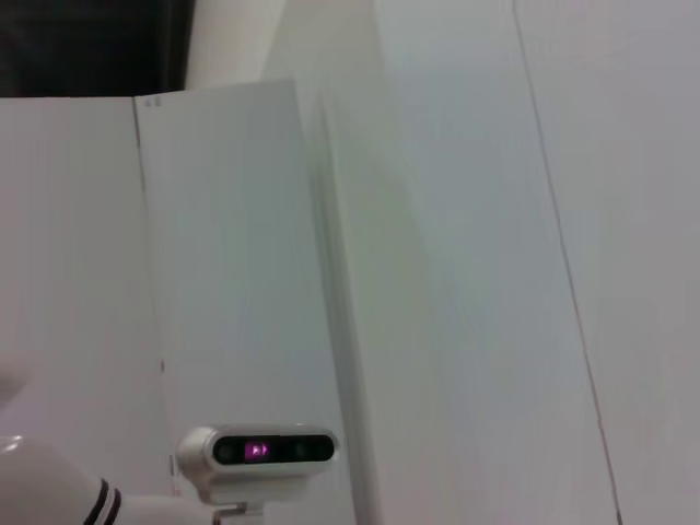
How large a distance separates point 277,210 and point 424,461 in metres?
0.51

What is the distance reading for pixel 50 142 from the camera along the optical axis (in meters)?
1.16

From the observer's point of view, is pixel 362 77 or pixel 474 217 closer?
pixel 474 217

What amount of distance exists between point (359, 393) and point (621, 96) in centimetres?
79.7

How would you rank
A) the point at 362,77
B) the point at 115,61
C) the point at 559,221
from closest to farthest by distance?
1. the point at 559,221
2. the point at 362,77
3. the point at 115,61

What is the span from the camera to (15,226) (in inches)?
43.66

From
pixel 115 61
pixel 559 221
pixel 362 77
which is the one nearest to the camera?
pixel 559 221

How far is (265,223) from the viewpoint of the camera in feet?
3.96

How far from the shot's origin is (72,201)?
1.15 meters

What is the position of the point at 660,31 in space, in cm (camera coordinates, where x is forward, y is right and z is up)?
(51.5, 23.3, 18.0)

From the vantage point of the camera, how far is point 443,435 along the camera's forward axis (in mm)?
946

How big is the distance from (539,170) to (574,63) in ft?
0.36

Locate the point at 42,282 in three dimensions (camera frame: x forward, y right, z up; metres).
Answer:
(1.105, -0.521, -0.030)

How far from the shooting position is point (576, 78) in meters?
0.61

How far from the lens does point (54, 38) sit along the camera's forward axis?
325.5 centimetres

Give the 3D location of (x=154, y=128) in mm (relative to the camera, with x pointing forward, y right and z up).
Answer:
(1211, -368, 247)

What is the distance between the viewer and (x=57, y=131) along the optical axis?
116.8 centimetres

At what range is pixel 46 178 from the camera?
1.14 metres

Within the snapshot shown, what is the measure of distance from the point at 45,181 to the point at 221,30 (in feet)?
2.99

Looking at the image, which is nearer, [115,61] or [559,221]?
[559,221]

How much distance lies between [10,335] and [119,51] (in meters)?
2.47

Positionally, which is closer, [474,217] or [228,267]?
[474,217]

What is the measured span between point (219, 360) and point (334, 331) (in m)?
0.23
